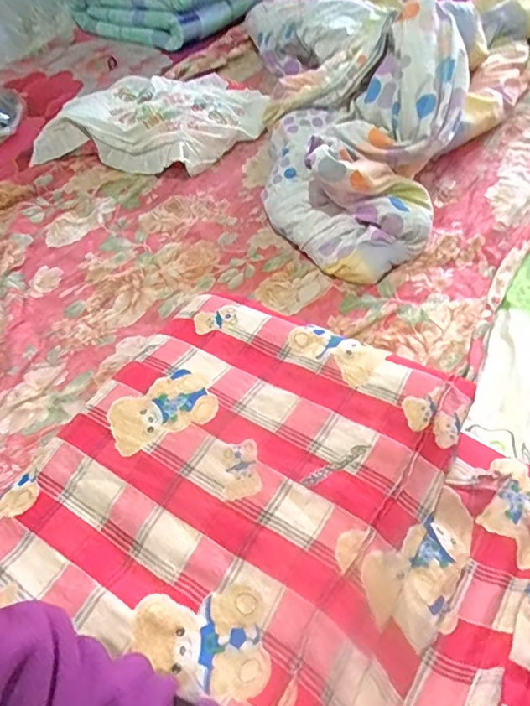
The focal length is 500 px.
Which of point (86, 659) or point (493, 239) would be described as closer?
point (86, 659)

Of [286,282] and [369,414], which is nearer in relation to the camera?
[369,414]

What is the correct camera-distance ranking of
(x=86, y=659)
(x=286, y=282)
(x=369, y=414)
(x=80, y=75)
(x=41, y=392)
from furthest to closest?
(x=80, y=75)
(x=286, y=282)
(x=41, y=392)
(x=369, y=414)
(x=86, y=659)

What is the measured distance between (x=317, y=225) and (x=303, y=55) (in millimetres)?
688

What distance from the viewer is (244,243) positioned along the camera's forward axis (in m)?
0.921

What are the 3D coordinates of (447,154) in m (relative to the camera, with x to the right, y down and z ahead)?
(0.373, -0.406, 1.032)

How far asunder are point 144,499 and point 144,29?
5.205 ft

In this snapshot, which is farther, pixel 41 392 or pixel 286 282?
pixel 286 282

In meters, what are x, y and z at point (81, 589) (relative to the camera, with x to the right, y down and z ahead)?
(-0.165, 0.213, 0.454)

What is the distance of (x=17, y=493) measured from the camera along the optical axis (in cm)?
52.9

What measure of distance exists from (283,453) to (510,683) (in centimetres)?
27.3

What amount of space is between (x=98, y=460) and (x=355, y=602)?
0.949 feet

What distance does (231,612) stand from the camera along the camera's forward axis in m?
0.441

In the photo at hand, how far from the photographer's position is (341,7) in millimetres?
1185

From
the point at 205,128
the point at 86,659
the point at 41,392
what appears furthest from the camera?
the point at 205,128

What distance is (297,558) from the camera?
0.462 metres

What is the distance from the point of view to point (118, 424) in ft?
1.803

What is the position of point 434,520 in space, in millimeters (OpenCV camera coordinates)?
(166, 163, 492)

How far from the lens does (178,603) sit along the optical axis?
447 millimetres

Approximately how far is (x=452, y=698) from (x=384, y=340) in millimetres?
430

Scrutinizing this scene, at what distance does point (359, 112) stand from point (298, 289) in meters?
0.354

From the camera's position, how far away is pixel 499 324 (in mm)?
731

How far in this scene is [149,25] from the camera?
1561 mm
